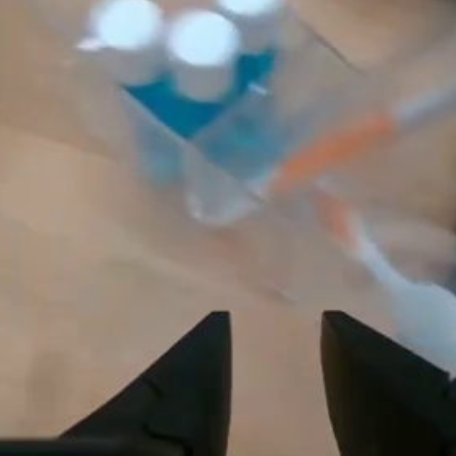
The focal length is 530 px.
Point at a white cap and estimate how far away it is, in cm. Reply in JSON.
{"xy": [200, 35], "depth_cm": 17.7}
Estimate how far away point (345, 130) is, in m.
0.27
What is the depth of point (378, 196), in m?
0.26
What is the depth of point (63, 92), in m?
0.28
